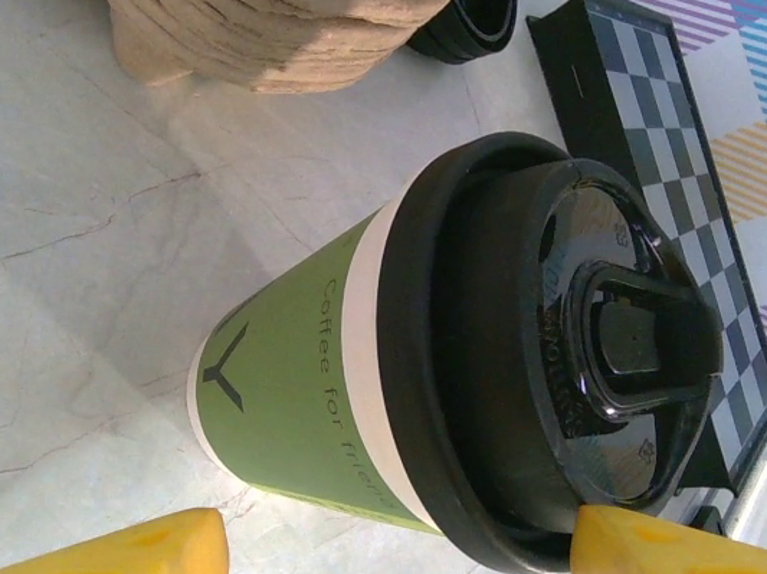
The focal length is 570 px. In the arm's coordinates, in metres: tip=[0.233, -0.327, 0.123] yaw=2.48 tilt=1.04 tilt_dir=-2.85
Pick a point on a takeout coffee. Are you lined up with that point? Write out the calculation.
Takeout coffee: at (295, 394)
Going straight down, the gripper lands at: (147, 528)
Gap right in the picture ≈ -0.003 m
Gap up in the picture ≈ 0.027 m
Picture right, in the arm's axes = (cos(yaw), sin(yaw)) = (cos(2.48), sin(2.48)) = (-0.789, 0.614)
Picture up, in the arm's axes = (-sin(yaw), cos(yaw)) = (-0.614, -0.789)
Move = gap right × picture right + gap up × picture up = -0.003 × (-0.789, 0.614) + 0.027 × (-0.614, -0.789) = (-0.014, -0.023) m
Goal = tip + move = (0.233, -0.327) + (-0.014, -0.023) = (0.219, -0.350) m
Distance to move = √((-0.014)² + (-0.023)²) = 0.027 m
Lined up (within 0.02 m)? 0.027 ≥ 0.02, so no
